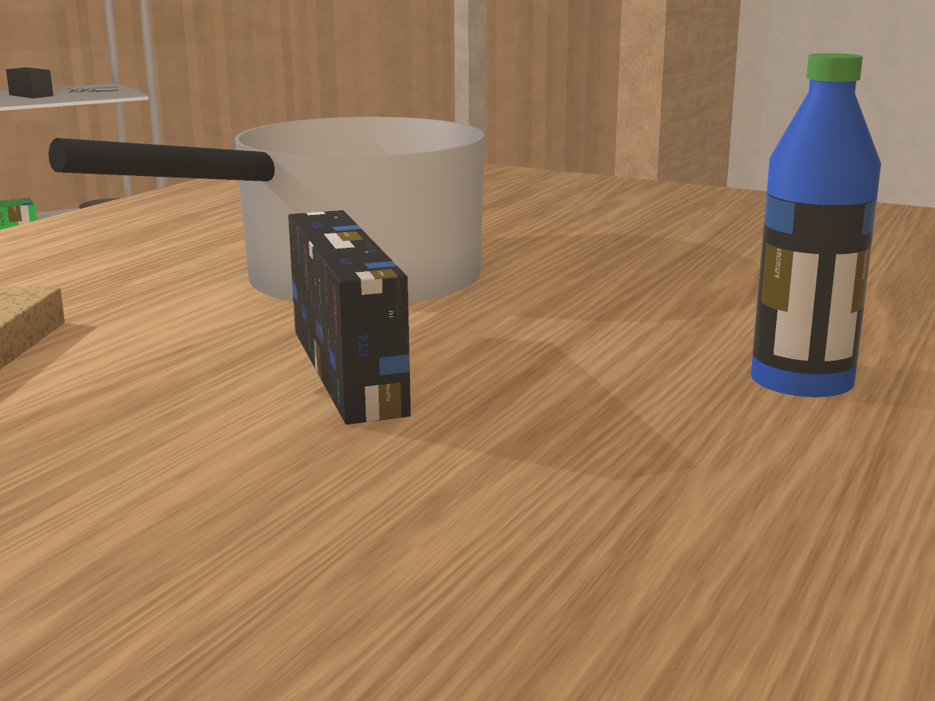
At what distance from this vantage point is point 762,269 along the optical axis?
2.303 feet

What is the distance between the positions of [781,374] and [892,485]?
13.0 cm

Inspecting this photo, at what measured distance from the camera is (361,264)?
663 mm

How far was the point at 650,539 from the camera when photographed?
534mm

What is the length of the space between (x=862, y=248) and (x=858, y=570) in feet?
0.78

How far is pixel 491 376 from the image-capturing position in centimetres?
73.3

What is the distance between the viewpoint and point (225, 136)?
11.967ft

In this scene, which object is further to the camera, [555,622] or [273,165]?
[273,165]

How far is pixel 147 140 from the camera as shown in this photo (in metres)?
3.52

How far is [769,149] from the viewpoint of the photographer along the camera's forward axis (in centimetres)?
394.9

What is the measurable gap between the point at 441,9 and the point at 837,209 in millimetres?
3450

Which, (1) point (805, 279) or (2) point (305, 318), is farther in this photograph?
(2) point (305, 318)

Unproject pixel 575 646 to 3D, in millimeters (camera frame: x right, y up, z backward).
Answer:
(43, -118, -454)

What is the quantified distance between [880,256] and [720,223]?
0.17 m

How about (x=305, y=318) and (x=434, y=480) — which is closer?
(x=434, y=480)

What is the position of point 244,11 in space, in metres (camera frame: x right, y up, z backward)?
(-0.696, 1.057, -3.562)

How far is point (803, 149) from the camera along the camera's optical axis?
65.9cm
